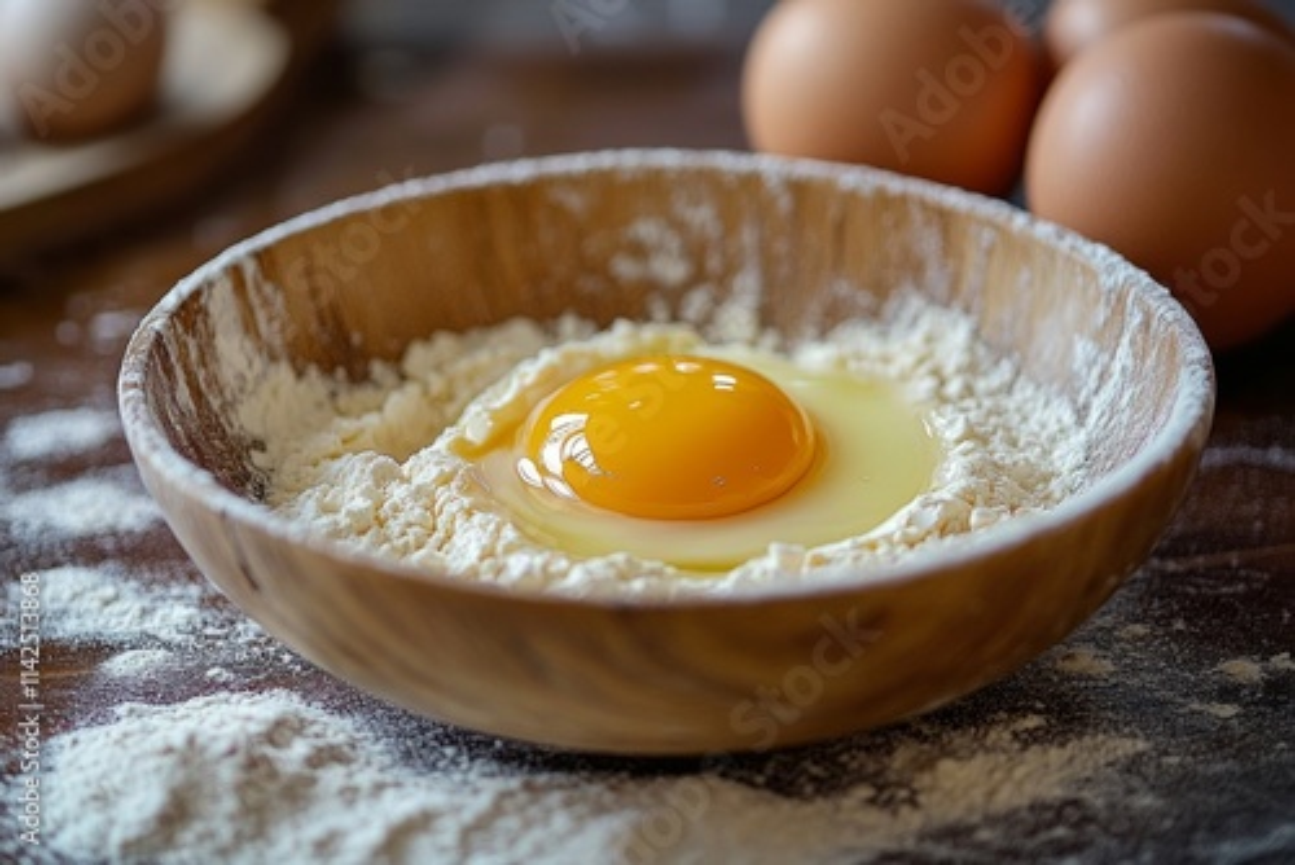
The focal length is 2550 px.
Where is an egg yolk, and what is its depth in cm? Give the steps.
Position in the image: (669, 438)
Edges: (521, 441), (814, 438)
Span in pixels = √((814 - 521)² + (441 - 438)²) = 293 px
True span ≈ 4.4 cm
Distance from the camera = focal length · true span / span in pixels = 2550 · 4.4 / 293 = 38.3 cm
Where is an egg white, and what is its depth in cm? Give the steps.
Position in the image: (806, 514)
Edges: (521, 529), (936, 446)
Span in pixels = √((936 - 521)² + (529 - 446)²) = 423 px
True span ≈ 6.3 cm
Distance from the camera = focal length · true span / span in pixels = 2550 · 6.3 / 423 = 38.0 cm
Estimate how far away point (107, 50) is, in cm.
53.3
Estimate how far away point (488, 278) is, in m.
0.438
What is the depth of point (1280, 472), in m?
0.421
